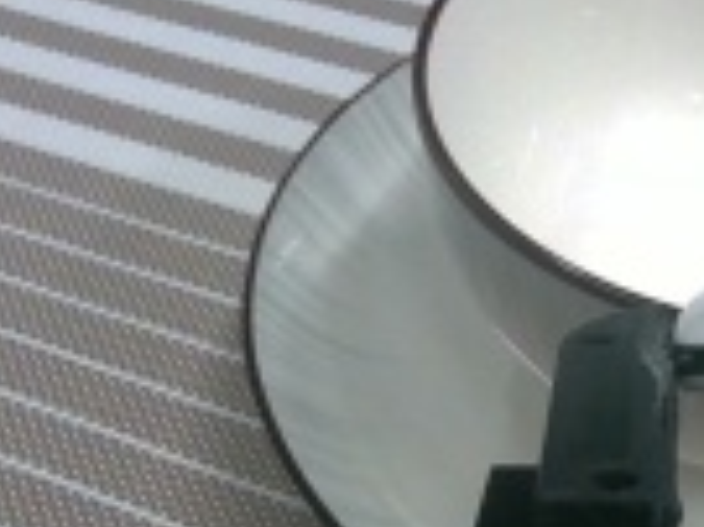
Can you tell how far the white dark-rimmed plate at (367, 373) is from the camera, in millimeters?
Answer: Maybe 209 millimeters.
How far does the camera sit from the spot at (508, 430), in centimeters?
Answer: It's about 20.4 centimeters away.
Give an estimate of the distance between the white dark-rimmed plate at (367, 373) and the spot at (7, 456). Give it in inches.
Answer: They're about 2.8 inches apart.
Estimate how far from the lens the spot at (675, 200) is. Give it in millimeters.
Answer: Roughly 203 millimeters from the viewpoint.
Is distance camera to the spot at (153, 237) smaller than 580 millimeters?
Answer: Yes
